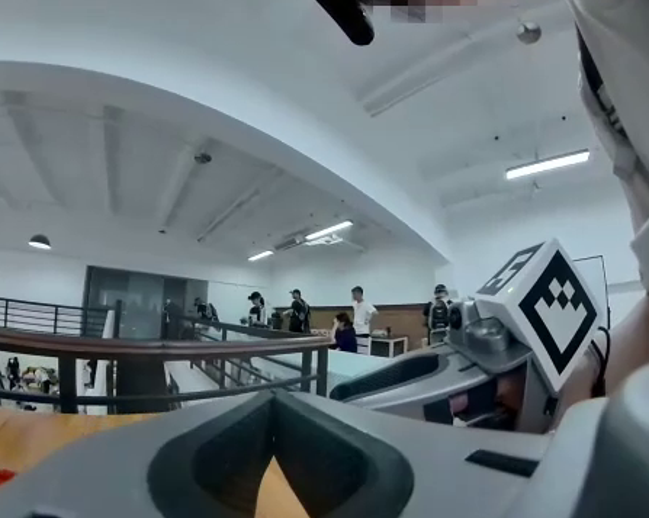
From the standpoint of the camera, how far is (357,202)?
2.055 meters

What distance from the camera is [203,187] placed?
3799mm

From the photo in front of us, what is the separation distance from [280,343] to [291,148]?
1174 mm

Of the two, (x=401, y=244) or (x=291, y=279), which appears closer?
(x=401, y=244)

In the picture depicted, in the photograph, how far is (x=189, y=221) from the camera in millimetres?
4983

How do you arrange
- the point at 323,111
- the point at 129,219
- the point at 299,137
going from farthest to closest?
the point at 129,219 > the point at 323,111 > the point at 299,137

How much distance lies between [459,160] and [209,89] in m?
3.729

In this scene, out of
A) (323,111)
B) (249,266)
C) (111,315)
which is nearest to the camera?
(323,111)

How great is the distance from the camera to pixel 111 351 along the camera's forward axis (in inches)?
19.49

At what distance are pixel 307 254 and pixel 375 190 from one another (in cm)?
466.7

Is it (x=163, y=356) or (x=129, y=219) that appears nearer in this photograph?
(x=163, y=356)

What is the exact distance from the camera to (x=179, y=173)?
3.158 metres

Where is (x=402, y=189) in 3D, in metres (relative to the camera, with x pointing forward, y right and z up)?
(2.757, 0.987, 0.866)

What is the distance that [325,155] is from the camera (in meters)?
1.600

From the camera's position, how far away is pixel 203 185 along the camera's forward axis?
3.730m

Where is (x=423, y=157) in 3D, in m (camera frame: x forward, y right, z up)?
(3.351, 1.577, 1.584)

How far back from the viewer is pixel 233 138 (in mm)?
1165

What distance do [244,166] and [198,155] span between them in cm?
133.9

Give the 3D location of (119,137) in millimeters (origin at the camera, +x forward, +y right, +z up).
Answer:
(2240, -2925, 2005)

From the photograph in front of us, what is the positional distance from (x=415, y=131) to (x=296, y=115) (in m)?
2.153

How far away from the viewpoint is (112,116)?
1859 millimetres

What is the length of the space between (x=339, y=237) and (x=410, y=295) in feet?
6.604
